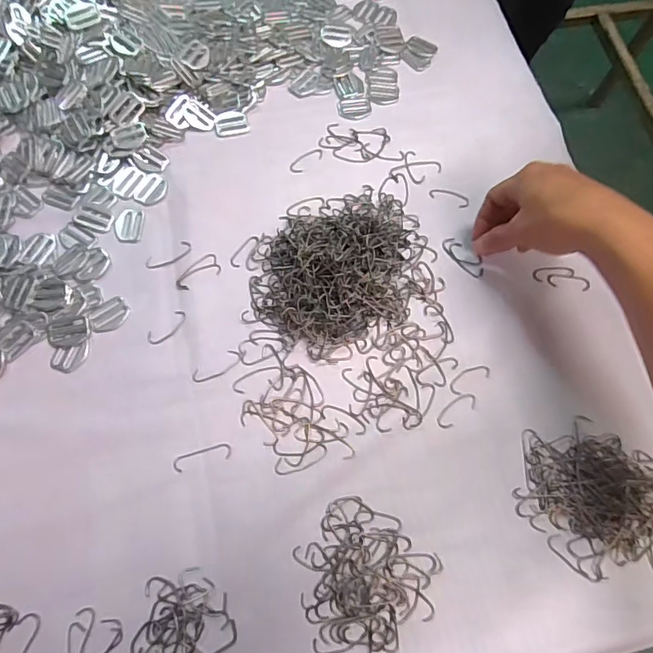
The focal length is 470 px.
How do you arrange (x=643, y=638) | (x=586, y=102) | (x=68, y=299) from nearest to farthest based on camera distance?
(x=643, y=638) < (x=68, y=299) < (x=586, y=102)

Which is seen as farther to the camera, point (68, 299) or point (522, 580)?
point (68, 299)

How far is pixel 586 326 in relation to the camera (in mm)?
386

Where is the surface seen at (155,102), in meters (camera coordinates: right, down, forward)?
(-0.160, -0.210, 0.438)

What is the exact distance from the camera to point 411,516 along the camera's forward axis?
33.5 centimetres

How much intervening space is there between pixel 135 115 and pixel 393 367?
33.0 cm

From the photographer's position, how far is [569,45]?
154.3 centimetres

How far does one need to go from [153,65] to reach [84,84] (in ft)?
0.21

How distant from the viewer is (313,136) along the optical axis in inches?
17.76

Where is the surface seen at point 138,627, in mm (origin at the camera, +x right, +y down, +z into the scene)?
(-123, 198, 306)

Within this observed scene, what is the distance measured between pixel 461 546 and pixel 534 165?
275mm

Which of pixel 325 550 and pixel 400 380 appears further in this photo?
pixel 400 380

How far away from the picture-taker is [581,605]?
1.045ft

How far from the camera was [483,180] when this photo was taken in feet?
1.43

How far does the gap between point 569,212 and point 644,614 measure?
275 millimetres

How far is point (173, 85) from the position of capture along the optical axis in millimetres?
445

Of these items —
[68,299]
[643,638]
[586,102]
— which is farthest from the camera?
[586,102]

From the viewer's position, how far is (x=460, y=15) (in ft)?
1.68

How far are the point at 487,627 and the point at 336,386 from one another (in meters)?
0.19

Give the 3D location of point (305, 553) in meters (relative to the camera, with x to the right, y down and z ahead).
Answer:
(-0.015, 0.158, 0.325)

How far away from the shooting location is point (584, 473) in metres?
0.35

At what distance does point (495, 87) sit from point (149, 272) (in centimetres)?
38.9
